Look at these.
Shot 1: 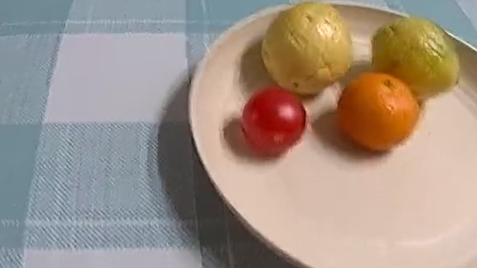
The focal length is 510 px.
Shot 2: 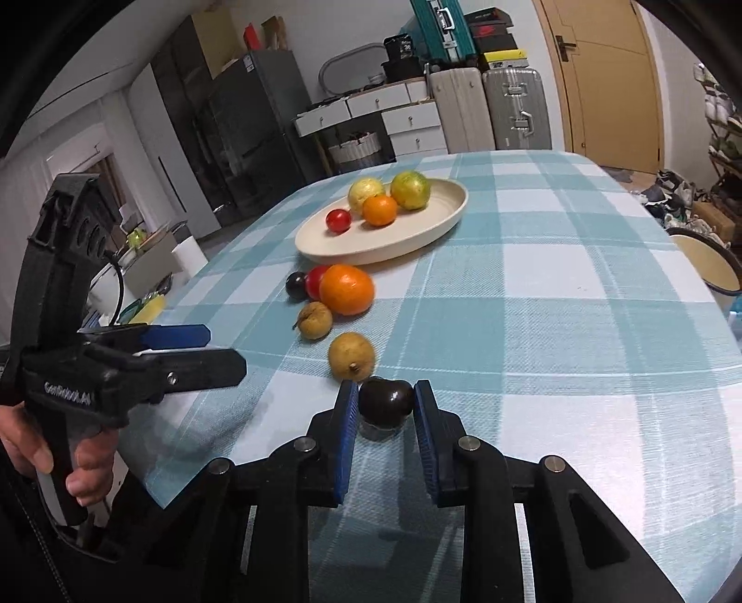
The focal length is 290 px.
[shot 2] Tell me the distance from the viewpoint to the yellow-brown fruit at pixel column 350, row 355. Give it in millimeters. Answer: 154
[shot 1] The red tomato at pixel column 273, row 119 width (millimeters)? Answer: 31
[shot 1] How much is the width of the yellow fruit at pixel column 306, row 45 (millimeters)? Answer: 48
